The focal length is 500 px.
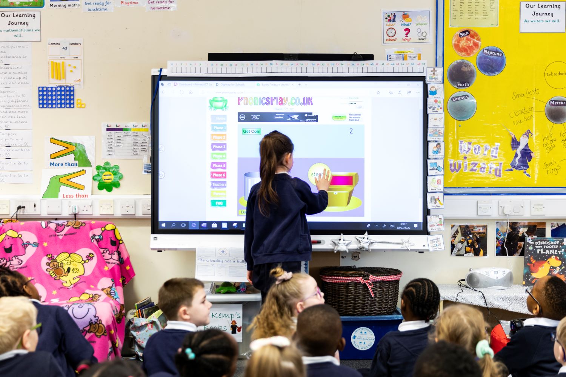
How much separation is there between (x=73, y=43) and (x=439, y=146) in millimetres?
2281

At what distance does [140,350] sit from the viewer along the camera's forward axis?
2732 mm

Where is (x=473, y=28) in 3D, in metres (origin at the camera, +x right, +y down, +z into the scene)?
(1.15, -0.97, 3.00)

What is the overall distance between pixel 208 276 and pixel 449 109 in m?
1.75

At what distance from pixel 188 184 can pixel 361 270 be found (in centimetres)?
110

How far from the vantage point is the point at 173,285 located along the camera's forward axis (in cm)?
188

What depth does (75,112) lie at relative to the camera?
3057 mm

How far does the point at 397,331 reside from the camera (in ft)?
5.86

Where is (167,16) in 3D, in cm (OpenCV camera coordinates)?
(-71, -106, 304)

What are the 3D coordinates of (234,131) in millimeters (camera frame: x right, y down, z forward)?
(-276, -327, 2822)

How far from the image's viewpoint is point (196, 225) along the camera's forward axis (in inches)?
111

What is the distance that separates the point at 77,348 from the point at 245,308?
3.48 ft

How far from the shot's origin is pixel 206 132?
2822mm

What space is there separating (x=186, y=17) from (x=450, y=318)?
7.75 ft

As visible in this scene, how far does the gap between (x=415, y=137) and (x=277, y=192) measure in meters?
1.01

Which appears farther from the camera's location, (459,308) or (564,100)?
(564,100)

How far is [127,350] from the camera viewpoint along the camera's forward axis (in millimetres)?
2863

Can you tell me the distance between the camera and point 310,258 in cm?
228

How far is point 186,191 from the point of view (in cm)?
282

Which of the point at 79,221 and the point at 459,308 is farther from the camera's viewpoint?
the point at 79,221
